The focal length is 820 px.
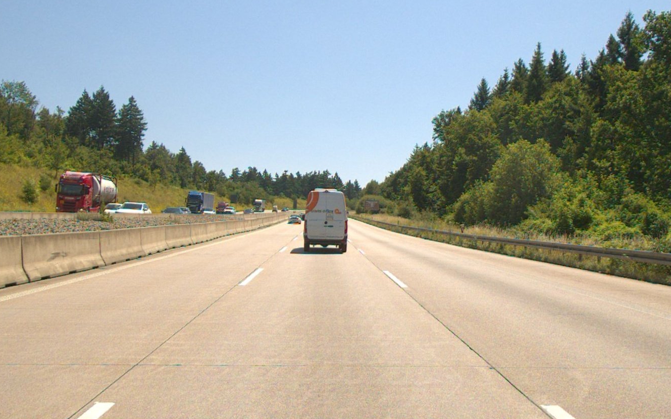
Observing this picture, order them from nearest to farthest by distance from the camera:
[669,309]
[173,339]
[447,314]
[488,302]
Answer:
[173,339] < [447,314] < [669,309] < [488,302]

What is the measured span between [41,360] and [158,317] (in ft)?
12.3

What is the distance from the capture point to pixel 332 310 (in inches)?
538

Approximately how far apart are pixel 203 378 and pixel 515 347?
3958 mm

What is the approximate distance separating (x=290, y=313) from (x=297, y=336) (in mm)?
2623

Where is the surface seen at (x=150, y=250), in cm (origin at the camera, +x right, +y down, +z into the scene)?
(-718, 151, 3176)

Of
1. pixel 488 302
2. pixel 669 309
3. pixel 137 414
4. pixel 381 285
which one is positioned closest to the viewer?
pixel 137 414

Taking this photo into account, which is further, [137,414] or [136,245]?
[136,245]

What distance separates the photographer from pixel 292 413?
20.8 feet

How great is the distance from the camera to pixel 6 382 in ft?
24.8

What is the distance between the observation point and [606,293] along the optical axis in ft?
56.8

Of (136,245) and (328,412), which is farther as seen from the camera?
(136,245)

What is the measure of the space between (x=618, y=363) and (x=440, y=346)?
6.91 feet

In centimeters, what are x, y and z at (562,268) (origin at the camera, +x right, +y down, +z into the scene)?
(736, 182, 2629)

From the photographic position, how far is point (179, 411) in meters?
6.53

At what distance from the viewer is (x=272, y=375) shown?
25.8 feet

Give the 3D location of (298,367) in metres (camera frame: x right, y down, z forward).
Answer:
(-0.38, 1.55, 8.41)

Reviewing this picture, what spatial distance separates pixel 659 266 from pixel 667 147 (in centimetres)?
3720

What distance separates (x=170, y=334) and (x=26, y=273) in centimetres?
916

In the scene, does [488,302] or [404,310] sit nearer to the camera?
[404,310]

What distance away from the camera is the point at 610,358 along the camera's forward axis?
29.8 feet

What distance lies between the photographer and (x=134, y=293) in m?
16.4

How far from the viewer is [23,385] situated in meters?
7.45
